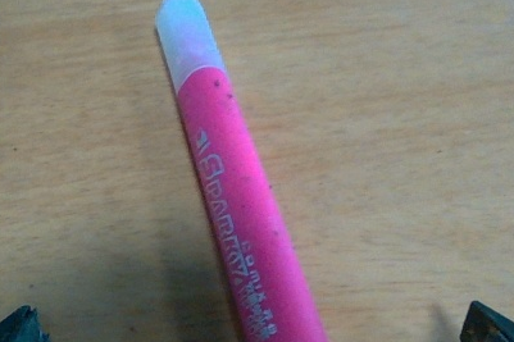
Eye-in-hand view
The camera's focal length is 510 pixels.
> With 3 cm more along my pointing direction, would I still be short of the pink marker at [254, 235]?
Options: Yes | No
No
